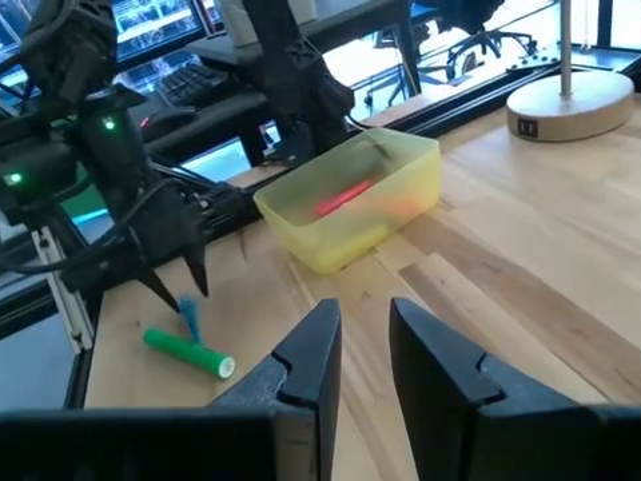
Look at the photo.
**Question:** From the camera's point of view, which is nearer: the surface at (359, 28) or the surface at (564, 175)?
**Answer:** The surface at (564, 175).

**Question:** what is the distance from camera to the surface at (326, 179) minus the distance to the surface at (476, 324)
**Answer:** 210 mm.

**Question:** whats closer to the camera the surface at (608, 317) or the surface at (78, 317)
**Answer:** The surface at (608, 317).

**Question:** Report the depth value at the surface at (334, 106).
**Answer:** 555 mm.

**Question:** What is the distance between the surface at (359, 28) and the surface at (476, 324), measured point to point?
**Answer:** 805 mm.

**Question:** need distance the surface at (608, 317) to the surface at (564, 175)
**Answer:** 202 mm.

